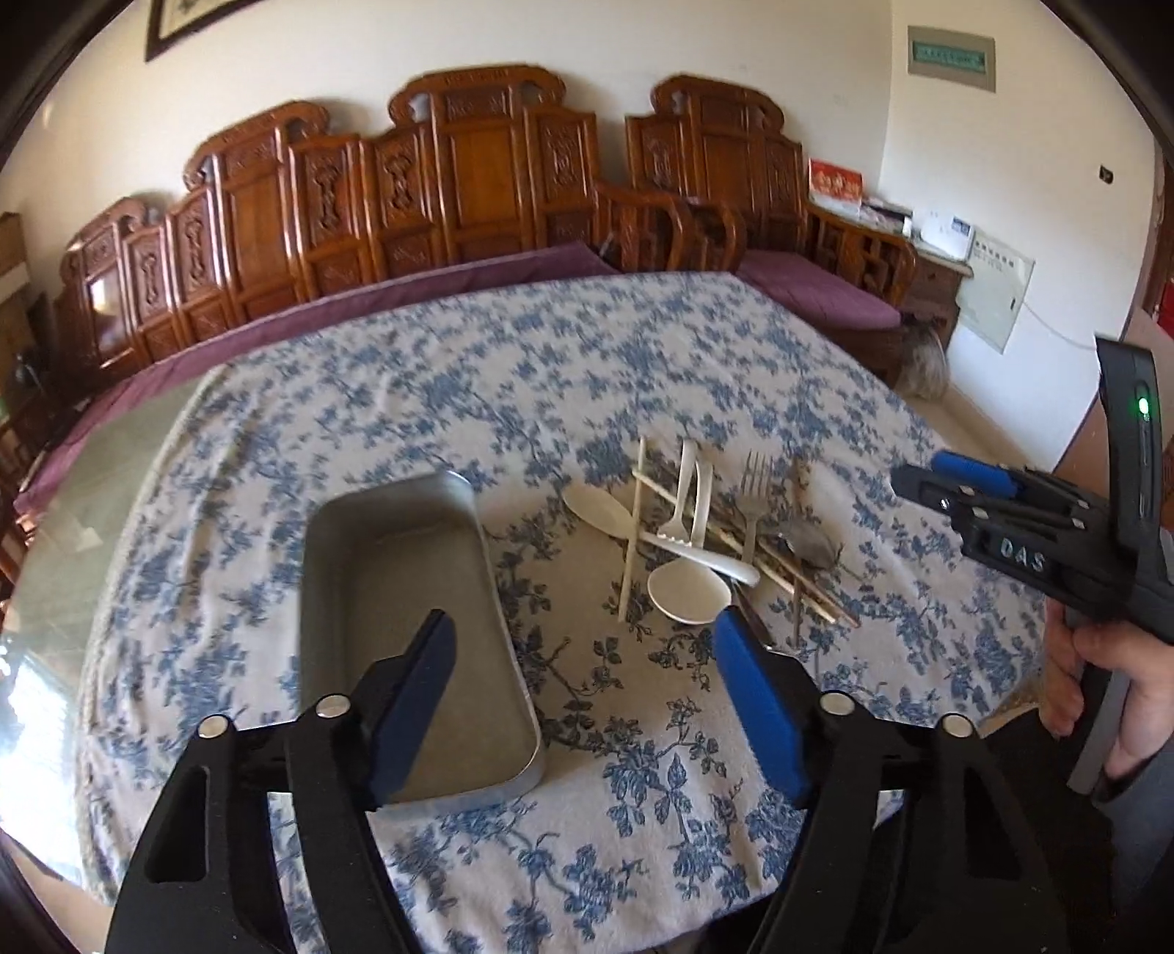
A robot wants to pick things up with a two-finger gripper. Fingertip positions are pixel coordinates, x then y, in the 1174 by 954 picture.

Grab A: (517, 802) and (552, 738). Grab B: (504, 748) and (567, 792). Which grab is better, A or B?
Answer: B

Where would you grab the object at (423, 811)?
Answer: [[480, 754], [550, 819]]

